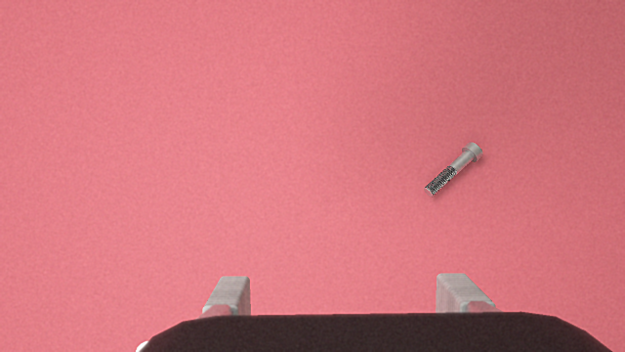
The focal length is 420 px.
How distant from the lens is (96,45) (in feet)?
1.14

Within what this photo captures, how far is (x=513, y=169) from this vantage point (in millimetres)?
278

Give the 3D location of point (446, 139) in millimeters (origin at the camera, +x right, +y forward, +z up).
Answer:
(92, 290, 25)

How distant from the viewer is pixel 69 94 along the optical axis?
33.3cm

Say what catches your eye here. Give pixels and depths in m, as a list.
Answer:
- bolt (454, 167): 0.272 m

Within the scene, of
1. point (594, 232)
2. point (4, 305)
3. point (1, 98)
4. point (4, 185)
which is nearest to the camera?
point (594, 232)

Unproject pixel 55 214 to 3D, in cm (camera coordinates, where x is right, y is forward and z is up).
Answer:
(-18.1, 29.9, -2.7)

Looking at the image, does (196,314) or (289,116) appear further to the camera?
(289,116)

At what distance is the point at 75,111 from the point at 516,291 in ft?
1.09

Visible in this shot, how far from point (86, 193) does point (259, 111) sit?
136 millimetres

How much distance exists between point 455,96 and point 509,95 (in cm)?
3.6

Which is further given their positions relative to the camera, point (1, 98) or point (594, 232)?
point (1, 98)

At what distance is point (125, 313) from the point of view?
10.65 inches

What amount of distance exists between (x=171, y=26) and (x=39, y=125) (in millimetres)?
127

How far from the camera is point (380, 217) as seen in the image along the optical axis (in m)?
0.28

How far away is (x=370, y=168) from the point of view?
0.29 metres

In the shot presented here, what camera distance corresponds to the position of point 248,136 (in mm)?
305

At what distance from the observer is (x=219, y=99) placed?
1.045 feet
